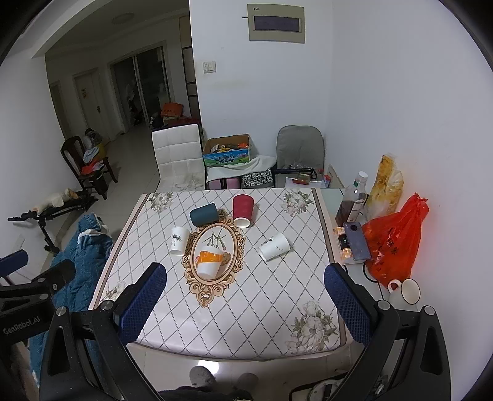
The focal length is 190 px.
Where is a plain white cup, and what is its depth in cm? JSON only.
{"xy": [180, 234], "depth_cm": 62.5}
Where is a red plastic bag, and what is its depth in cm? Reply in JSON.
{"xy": [393, 237], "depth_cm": 45.2}
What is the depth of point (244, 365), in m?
0.851
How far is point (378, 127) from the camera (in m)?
0.647
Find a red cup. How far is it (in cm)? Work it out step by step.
Pixel: (243, 202)
Edge pixels: (243, 194), (243, 228)
Apparent size = 228 - 194 = 34 px
Physical size ~ 12.9 cm
Depth = focal length * physical size / apparent size = 190 * 12.9 / 34 = 72.1 cm
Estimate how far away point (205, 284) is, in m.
0.556
